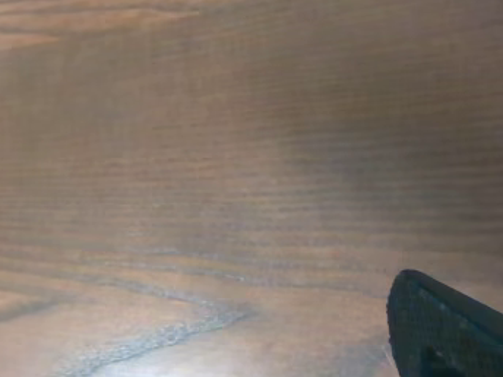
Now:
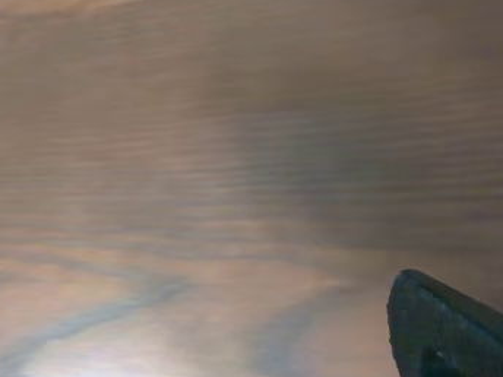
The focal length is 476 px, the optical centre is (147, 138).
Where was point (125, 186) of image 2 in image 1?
[185, 208]
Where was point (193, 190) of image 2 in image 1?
[256, 214]
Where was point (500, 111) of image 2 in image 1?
out of view
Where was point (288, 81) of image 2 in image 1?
[356, 98]
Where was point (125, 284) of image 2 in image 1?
[186, 309]
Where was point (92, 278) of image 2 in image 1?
[154, 301]
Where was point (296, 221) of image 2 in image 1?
[367, 249]
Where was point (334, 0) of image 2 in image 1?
[405, 10]
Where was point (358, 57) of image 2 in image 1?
[434, 72]
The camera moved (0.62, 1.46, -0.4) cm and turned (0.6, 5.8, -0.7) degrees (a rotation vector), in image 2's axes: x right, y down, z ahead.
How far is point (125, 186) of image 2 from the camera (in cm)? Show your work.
Match in image 1: (185, 208)
Lens distortion: small
With the camera's turn undone = (185, 208) rotated by (-0.6, -5.8, 0.7) degrees = (136, 213)
Disparity in y = 213 − 186 = 27 px
Pixels from centre = 213 − 138 = 75 px
Depth = (focal length × move down − pixels from centre × move ahead) / disparity = (476 × 1.46 − 75 × (-0.4)) / 27 = (694.96 − (-30)) / 27 = 724.96 / 27 = 26.9 cm
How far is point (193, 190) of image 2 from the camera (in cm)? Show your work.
Match in image 1: (256, 214)
Lens distortion: small
With the camera's turn undone = (256, 214) rotated by (-0.6, -5.8, 0.7) degrees = (205, 219)
Disparity in y = 219 − 190 = 29 px
Pixels from centre = 219 − 138 = 81 px
Depth = (focal length × move down − pixels from centre × move ahead) / disparity = (476 × 1.46 − 81 × (-0.4)) / 29 = (694.96 − (-32.4)) / 29 = 727.36 / 29 = 25.1 cm
